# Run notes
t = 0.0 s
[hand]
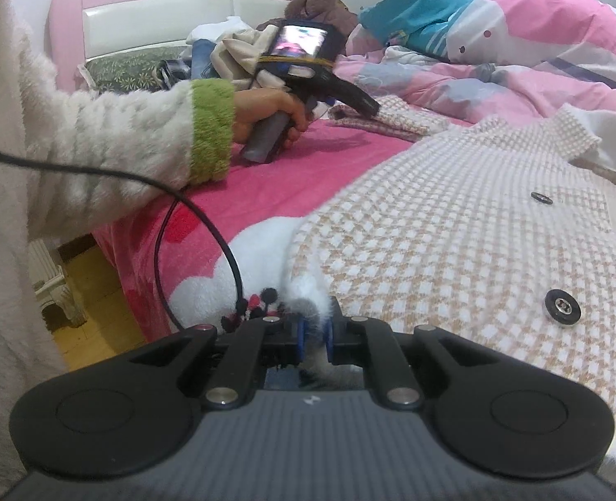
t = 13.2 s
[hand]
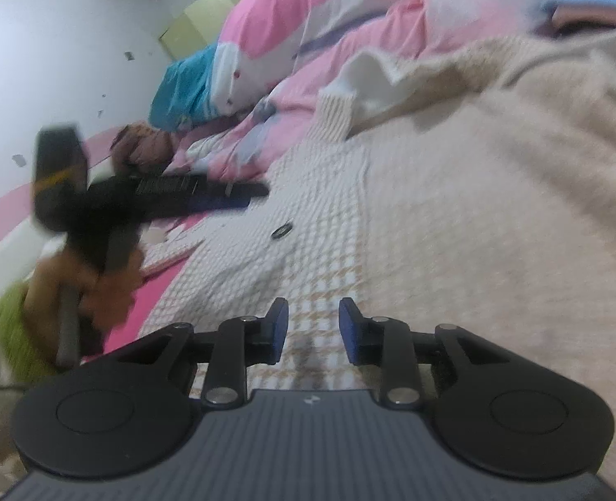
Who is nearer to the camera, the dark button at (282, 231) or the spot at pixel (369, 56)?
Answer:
the dark button at (282, 231)
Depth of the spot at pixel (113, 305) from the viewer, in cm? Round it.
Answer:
19 centimetres
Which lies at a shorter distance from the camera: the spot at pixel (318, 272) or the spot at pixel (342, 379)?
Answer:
the spot at pixel (342, 379)
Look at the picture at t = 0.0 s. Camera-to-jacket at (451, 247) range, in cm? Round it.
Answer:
19 centimetres
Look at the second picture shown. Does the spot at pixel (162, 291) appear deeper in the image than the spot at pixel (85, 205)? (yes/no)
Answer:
yes
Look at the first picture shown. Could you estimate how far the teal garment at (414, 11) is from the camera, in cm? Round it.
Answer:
67 centimetres
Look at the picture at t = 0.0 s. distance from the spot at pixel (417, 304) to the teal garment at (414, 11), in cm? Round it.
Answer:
93 centimetres
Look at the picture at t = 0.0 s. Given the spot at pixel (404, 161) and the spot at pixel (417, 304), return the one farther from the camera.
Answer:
the spot at pixel (404, 161)
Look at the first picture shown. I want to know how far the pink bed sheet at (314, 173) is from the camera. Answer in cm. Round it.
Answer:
32 centimetres
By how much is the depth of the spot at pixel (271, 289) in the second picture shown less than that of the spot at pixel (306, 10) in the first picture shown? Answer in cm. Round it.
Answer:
77 centimetres
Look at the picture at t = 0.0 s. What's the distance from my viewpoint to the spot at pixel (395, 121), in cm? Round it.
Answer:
45 centimetres
